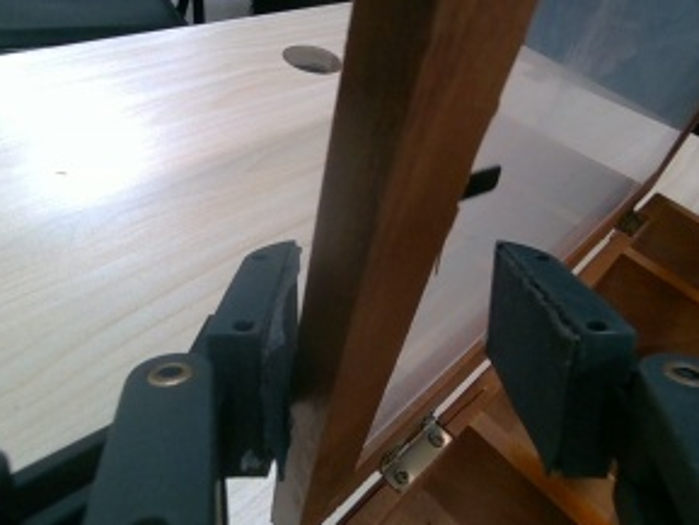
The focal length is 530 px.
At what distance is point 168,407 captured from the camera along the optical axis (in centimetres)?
6.2

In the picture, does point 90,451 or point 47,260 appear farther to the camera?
point 47,260

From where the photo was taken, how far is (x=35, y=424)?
0.180 m

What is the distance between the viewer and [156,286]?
23.0cm

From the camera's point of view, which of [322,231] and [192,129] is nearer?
[322,231]

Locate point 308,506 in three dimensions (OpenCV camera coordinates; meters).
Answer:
(-0.008, 0.047, 0.101)

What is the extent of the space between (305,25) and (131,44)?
159 millimetres

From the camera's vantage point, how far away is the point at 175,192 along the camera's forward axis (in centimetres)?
27.5

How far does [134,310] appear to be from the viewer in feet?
0.720

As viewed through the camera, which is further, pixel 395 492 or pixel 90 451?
pixel 395 492

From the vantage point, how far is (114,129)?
0.301 metres

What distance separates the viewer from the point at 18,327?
0.203 m

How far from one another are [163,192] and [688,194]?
0.372 m

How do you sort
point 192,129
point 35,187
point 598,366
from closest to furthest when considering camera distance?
point 598,366
point 35,187
point 192,129

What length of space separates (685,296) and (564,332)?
18.6 cm

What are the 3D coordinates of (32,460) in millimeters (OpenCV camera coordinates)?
(-105, 66, 171)

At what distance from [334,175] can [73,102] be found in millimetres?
311

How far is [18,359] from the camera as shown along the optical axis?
0.636ft

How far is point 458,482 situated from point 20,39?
0.935m

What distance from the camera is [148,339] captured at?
211mm

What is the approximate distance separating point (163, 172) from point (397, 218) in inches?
9.86

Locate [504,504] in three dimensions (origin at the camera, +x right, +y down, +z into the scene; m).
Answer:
(0.047, 0.073, 0.160)

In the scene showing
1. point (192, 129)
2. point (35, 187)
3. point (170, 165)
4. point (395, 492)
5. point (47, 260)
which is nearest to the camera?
point (395, 492)
